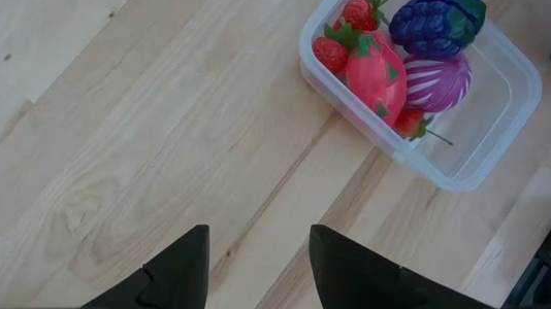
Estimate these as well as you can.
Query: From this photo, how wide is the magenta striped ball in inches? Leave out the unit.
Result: 1.9
